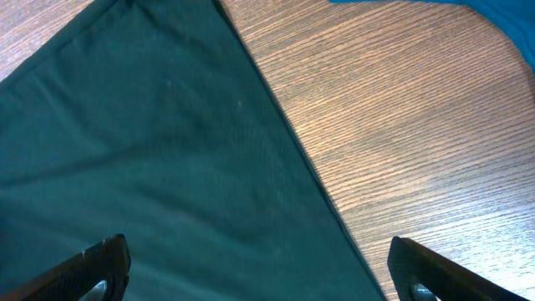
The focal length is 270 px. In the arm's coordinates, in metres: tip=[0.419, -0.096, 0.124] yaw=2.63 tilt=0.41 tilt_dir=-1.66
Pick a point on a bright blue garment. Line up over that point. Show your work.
Bright blue garment: pixel (513, 24)
Going straight down, the gripper lands at: (293, 182)
Offset right in the picture ≈ 0.148 m
Offset up in the picture ≈ 0.115 m
Picture right, in the arm's axes = (cos(yaw), sin(yaw)) = (cos(2.63), sin(2.63)) = (-0.872, 0.490)
Picture up, in the arm's axes = (-sin(yaw), cos(yaw)) = (-0.490, -0.872)
Move = offset right · picture right + offset up · picture up = 0.148 · (-0.872, 0.490) + 0.115 · (-0.490, -0.872) = (-0.185, -0.028) m
Goal = tip + move = (0.419, -0.096) + (-0.185, -0.028) = (0.234, -0.124) m
Length of the move = √((-0.185)² + (-0.028)²) = 0.187 m
Already lined up (within 0.02 m)? 0.187 ≥ 0.02, so no
